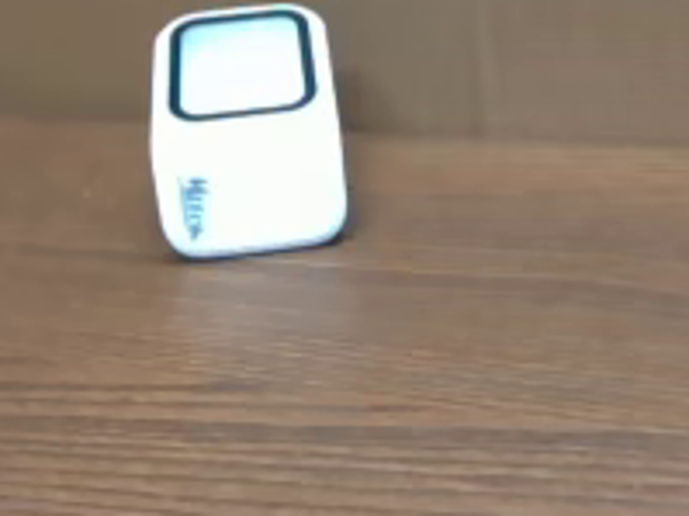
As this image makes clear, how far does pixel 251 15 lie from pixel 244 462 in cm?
27.0

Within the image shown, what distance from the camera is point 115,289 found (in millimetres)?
535

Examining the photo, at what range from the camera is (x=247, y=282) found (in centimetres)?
52.9

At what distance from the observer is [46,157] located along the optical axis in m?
0.689

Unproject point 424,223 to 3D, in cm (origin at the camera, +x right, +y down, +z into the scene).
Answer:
(4.1, -1.8, 56.2)

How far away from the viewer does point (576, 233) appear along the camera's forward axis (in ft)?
1.768

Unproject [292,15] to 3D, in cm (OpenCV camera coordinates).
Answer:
(-2.7, -12.9, 59.0)

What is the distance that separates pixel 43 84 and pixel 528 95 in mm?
329

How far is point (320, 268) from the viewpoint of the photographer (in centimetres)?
53.2

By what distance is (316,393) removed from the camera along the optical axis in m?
0.445

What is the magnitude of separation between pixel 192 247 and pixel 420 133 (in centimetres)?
18.7

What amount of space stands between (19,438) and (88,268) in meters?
0.131

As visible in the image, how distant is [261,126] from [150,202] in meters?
0.111

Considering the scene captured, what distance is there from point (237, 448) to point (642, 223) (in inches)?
9.27

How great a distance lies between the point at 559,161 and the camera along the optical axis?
0.613 meters

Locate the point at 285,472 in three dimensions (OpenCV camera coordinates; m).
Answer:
(-0.020, 0.075, 0.405)

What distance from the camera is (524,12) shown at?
61.1cm

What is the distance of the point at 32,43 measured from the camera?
0.740 metres
